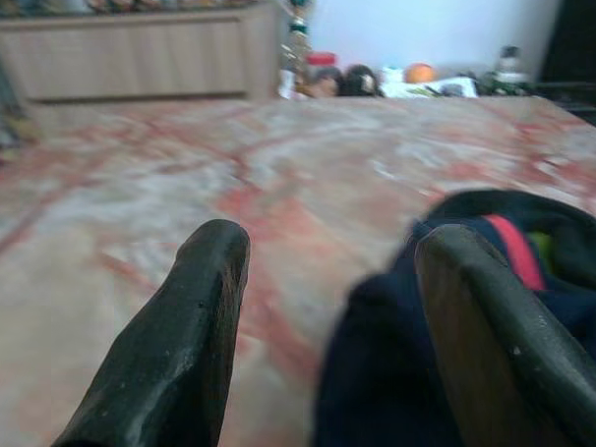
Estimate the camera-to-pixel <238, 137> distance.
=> Roughly 0.569 metres.
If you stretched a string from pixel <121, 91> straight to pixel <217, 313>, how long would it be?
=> About 0.981 metres, straight-line.
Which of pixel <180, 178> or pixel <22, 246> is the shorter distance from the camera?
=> The closer one is pixel <22, 246>.
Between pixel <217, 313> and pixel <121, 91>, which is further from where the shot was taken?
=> Farther: pixel <121, 91>
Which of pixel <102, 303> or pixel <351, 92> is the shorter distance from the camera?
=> Should be pixel <102, 303>.
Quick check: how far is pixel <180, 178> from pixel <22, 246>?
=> Roughly 0.168 metres in a straight line.
